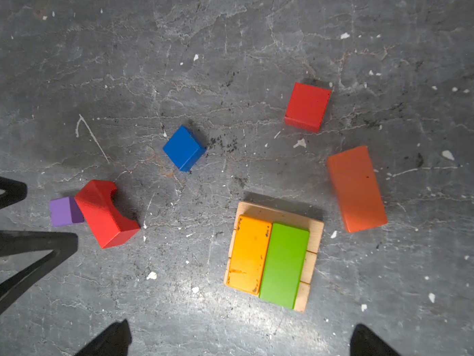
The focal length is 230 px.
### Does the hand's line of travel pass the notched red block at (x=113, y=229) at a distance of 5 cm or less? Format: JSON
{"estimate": false}

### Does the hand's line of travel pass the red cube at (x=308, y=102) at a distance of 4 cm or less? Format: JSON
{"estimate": false}

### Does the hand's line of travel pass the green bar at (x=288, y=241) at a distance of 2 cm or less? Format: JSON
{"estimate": false}

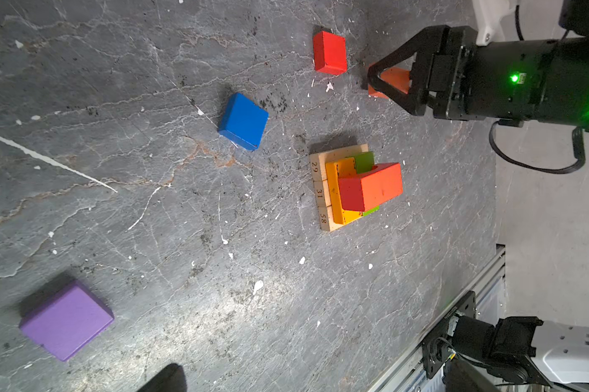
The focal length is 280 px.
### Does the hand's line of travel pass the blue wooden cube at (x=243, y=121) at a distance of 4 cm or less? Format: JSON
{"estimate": false}

